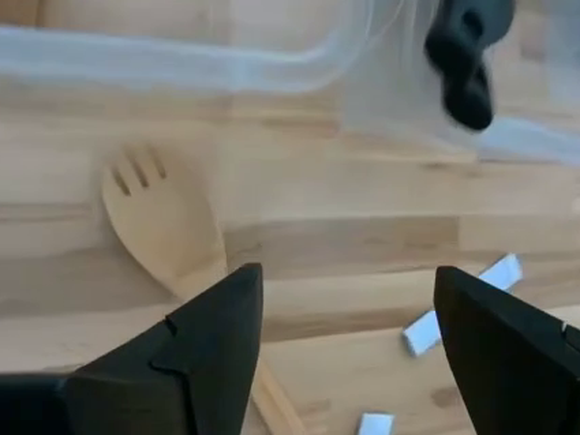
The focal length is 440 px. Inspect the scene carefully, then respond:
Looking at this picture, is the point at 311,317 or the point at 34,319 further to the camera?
the point at 311,317

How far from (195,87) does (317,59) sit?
90 mm

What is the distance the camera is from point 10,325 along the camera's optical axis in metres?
0.267

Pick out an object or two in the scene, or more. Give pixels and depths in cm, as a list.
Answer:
- pale wooden slotted spoon (160, 217): 28.8 cm

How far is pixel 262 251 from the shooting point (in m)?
0.313

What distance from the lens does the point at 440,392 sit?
0.370 meters

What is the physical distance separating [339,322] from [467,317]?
0.843 ft

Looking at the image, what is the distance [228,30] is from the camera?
296 mm

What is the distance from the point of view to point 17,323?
26.8 cm

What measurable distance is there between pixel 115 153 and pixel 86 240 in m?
0.057

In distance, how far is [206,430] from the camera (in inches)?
2.64

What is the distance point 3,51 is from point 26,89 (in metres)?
0.024

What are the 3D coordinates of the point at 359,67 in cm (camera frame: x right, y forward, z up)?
(5.2, 32.7, 11.2)

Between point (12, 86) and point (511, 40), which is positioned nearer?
point (12, 86)

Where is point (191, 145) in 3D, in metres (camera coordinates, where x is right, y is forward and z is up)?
(-0.064, 0.293, 0.048)

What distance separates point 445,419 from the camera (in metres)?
0.374

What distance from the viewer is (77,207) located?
27.4cm

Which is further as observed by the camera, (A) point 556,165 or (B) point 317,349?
(A) point 556,165
